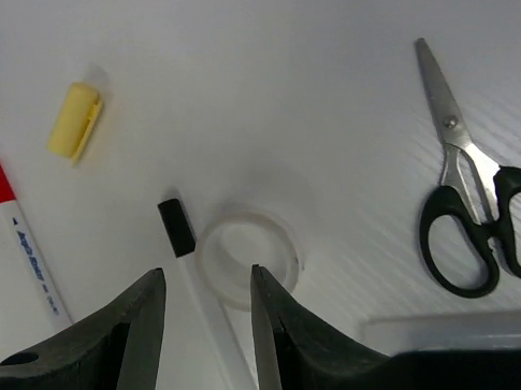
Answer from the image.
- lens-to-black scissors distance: 18.1cm
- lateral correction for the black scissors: Right
